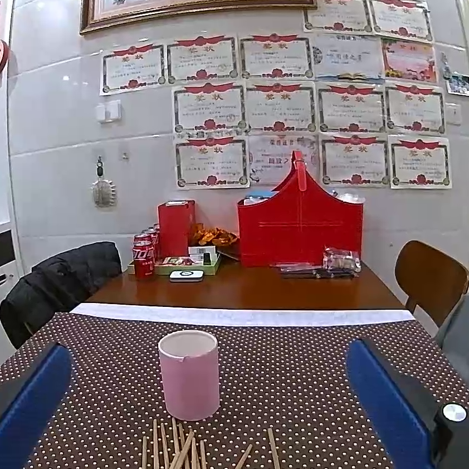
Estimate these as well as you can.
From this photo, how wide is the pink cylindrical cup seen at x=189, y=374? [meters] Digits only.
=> 0.077
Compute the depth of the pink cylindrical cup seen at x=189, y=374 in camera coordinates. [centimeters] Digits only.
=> 41.5
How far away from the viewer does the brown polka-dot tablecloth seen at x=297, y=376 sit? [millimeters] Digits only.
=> 518
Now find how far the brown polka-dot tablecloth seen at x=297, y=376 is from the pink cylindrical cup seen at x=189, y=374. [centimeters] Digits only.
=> 20.2
